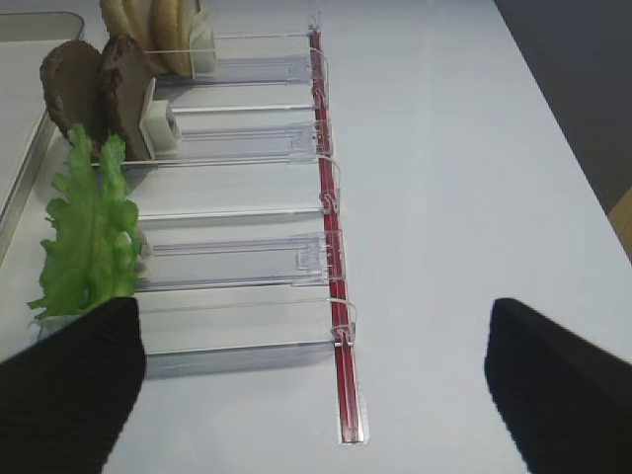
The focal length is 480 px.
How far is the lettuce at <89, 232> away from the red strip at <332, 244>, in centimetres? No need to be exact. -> 16
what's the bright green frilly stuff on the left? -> toy lettuce leaves
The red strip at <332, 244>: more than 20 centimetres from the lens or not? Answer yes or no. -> yes
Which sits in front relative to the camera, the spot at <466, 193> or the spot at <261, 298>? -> spot at <261, 298>
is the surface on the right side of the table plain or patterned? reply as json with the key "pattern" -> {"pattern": "plain"}
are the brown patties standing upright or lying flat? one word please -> upright
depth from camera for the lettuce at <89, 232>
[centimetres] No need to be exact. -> 25
